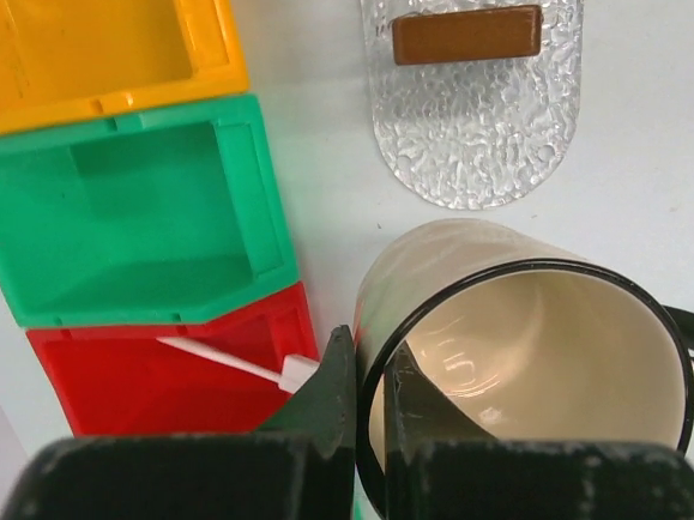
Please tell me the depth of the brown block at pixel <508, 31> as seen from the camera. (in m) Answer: Roughly 0.184 metres.
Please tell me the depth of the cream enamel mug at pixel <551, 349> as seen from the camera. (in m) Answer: Roughly 0.154 metres.
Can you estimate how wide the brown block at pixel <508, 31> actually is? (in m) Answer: Roughly 0.018 metres.
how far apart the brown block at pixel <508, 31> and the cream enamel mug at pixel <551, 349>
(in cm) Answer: Somewhere around 12.2 centimetres.
